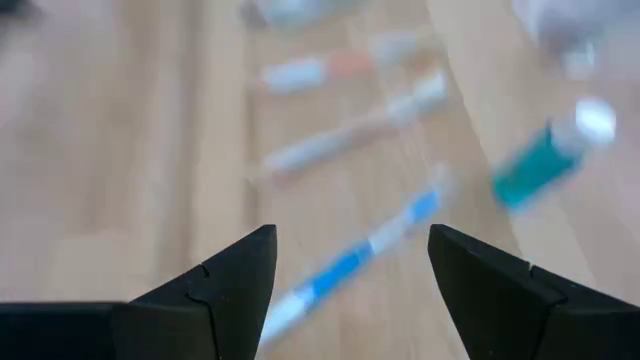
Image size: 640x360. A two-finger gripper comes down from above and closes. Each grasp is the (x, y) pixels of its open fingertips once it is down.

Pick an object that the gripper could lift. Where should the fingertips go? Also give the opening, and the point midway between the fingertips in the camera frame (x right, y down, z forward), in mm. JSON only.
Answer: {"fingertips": [[528, 111], [586, 199]], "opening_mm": 67, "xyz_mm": [149, -19, 203]}

